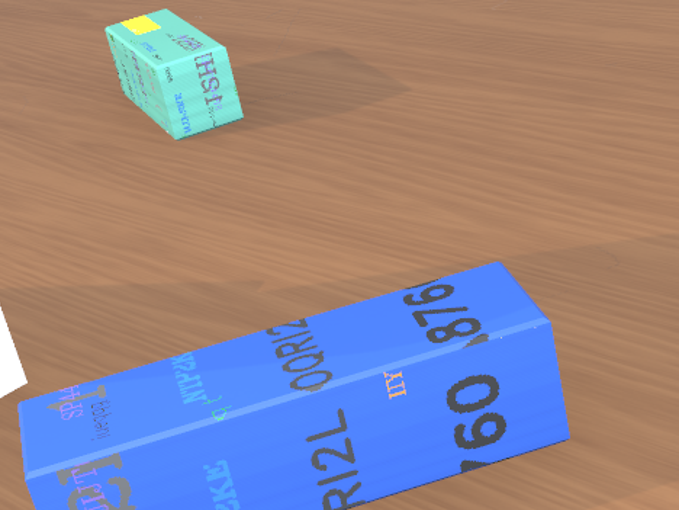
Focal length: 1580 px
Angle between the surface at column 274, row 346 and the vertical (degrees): 90
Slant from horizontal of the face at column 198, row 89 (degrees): 90
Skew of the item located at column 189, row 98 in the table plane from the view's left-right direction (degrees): 68
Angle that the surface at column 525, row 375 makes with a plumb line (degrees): 0
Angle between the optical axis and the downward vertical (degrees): 66
